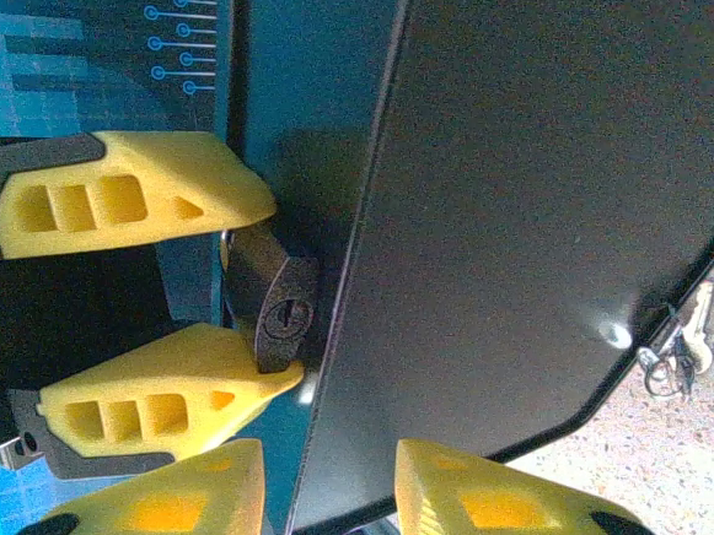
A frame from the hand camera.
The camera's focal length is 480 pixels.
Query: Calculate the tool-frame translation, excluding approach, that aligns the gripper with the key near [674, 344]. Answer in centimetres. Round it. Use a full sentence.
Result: The alignment correction needed for the key near [674, 344] in the gripper's frame is 15cm right and 4cm down.
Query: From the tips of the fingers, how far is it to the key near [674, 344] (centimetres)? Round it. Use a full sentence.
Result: Right now, the key near [674, 344] is 19cm from the gripper tips.
